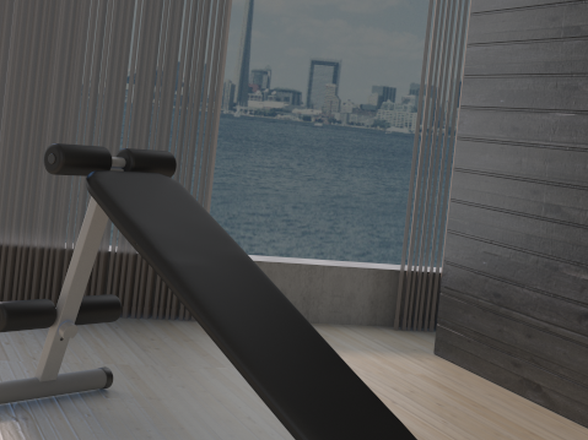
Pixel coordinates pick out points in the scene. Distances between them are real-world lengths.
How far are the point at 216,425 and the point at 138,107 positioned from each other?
69.4 inches

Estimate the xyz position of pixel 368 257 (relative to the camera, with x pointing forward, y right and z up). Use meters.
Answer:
(33.90, 2.28, -1.15)

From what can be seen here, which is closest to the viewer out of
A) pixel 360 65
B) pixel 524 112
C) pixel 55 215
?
pixel 524 112

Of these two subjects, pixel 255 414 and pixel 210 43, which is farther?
pixel 210 43

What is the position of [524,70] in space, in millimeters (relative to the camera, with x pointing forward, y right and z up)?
(4023, 846, 552)

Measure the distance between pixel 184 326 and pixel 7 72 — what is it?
1.25m

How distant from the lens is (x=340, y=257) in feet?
112

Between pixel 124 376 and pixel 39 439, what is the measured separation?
29.7 inches

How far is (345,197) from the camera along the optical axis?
33.9m

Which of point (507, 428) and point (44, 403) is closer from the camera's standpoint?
point (44, 403)

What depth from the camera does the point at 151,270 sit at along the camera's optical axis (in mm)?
4519

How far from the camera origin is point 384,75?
110 feet

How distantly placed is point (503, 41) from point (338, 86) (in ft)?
97.5

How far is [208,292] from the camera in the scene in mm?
2617

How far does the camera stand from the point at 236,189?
3438 cm

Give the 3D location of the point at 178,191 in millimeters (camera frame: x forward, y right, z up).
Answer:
(2986, -318, 78)

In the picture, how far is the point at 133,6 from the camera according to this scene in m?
4.39

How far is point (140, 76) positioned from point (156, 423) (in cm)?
182

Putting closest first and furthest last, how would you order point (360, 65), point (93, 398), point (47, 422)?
point (47, 422) < point (93, 398) < point (360, 65)

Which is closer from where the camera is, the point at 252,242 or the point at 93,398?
the point at 93,398

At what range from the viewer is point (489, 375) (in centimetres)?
413

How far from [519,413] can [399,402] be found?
401 millimetres

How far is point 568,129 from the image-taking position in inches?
148
